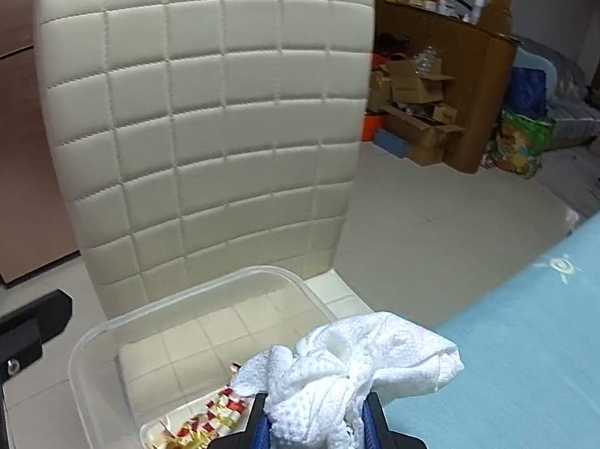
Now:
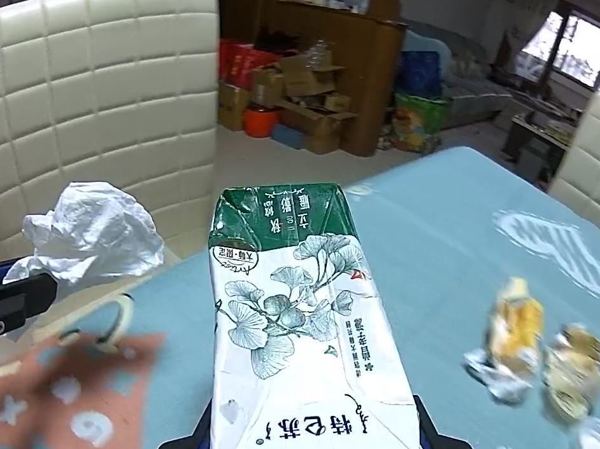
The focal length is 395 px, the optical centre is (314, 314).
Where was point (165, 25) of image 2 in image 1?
[314, 11]
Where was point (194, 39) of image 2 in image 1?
[347, 34]
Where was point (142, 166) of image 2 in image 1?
[273, 176]
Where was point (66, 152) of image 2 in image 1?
[183, 150]
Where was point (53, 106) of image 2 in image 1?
[171, 92]
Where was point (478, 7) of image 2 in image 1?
[577, 25]
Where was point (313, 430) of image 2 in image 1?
out of view
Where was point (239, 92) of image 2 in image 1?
hidden
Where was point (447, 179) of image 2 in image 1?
out of view
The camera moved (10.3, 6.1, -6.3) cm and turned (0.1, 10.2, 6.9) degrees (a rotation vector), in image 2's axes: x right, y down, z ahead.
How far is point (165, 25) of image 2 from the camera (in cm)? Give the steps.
Match in image 1: (314, 11)
Lens distortion: too large to triangulate
Estimated depth ≈ 40.6 cm
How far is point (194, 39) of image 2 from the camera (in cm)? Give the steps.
Match in image 1: (347, 34)
Lens distortion: too large to triangulate
Estimated depth ≈ 44.6 cm
